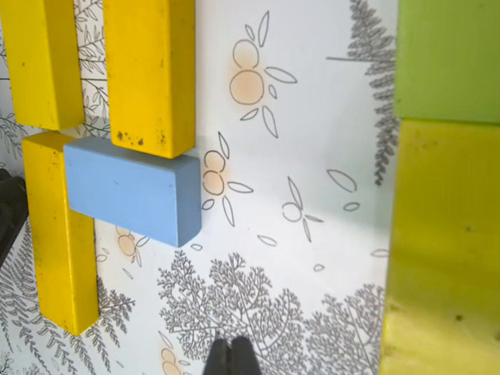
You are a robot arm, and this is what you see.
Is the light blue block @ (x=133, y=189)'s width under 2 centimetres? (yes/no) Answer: No.
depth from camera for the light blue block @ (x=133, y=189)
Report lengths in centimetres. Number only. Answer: 14.7
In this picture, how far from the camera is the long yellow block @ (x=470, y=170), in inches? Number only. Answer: 3.5
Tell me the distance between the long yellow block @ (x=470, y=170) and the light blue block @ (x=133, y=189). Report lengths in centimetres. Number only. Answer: 10.8
